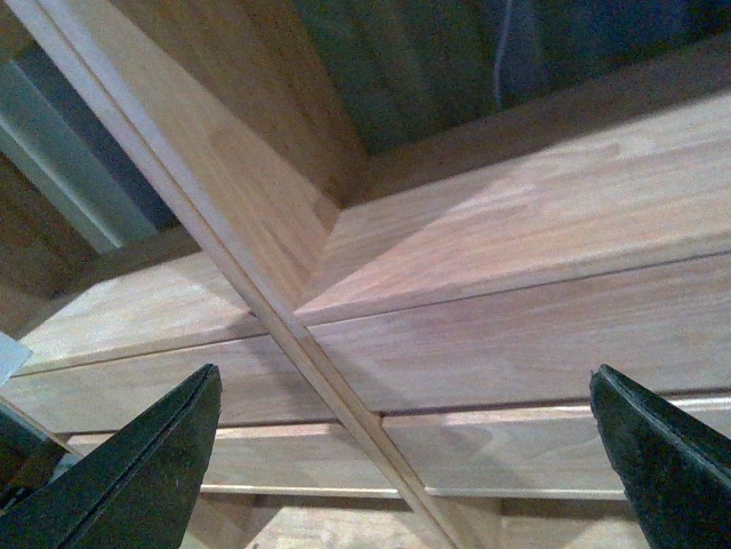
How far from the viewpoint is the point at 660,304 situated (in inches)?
11.63

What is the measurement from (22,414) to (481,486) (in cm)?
73.5

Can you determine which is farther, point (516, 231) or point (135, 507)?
point (516, 231)

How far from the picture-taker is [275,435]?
0.562 meters

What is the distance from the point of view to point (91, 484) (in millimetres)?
65

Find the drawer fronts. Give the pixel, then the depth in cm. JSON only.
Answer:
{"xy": [537, 344], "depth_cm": 34.9}

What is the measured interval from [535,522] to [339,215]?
697 millimetres

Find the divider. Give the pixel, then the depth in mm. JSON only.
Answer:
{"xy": [230, 240], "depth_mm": 356}

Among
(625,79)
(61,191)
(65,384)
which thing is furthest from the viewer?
(61,191)

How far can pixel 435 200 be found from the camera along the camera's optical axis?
17.57 inches

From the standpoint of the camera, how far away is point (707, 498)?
7.0cm

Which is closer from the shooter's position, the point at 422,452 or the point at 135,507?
the point at 135,507

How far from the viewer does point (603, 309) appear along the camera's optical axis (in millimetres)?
310

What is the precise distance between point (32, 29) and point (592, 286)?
15.25 inches

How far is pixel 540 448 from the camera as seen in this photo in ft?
1.450

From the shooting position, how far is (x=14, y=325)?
29.90 inches

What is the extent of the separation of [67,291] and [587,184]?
0.849 meters

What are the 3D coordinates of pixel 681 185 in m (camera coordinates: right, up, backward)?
(0.214, 0.064, -0.305)

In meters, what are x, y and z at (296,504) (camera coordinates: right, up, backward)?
(-0.168, -0.550, -1.105)
